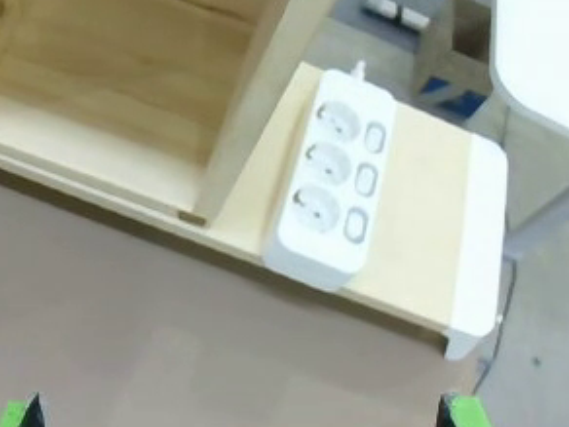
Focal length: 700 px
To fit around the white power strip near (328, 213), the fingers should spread 0.069 meters.
